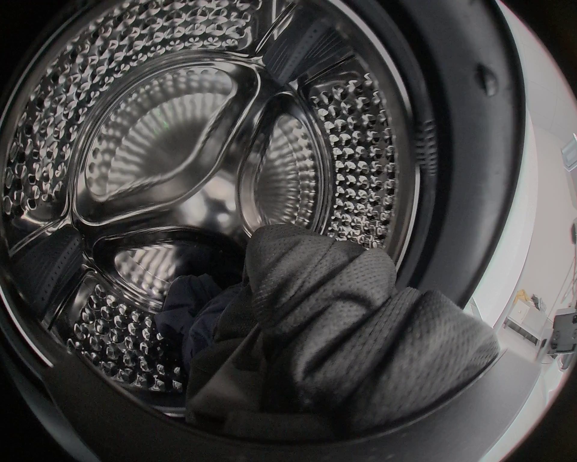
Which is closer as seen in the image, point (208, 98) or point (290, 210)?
point (208, 98)

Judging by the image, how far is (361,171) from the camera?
10.40 inches

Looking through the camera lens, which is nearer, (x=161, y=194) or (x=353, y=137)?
(x=161, y=194)

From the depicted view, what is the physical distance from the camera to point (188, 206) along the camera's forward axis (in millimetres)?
205

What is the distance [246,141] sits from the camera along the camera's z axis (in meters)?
0.218

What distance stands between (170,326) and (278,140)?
364 millimetres

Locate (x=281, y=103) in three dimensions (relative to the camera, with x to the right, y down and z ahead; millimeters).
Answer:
(-13, -234, 238)

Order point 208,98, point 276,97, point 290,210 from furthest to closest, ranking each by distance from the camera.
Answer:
point 290,210
point 276,97
point 208,98

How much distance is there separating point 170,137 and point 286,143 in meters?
0.200

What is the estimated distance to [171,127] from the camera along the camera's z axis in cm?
16.6

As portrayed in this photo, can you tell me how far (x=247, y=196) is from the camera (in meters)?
0.243

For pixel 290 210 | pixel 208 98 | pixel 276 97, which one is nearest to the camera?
pixel 208 98

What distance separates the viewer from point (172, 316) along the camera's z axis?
185 mm

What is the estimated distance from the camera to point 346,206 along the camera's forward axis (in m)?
0.311

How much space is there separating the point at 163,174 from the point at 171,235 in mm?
93

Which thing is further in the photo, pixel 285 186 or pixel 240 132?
pixel 285 186

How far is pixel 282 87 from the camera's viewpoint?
8.81 inches

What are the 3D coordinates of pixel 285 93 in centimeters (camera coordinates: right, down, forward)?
(-0.5, -25.6, 23.2)

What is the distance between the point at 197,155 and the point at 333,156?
0.825 feet

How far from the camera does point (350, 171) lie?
0.282 metres

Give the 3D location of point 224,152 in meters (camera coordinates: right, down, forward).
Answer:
(-0.093, -0.114, 0.203)

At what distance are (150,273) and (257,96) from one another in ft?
1.191

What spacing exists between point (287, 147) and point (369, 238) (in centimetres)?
23.7
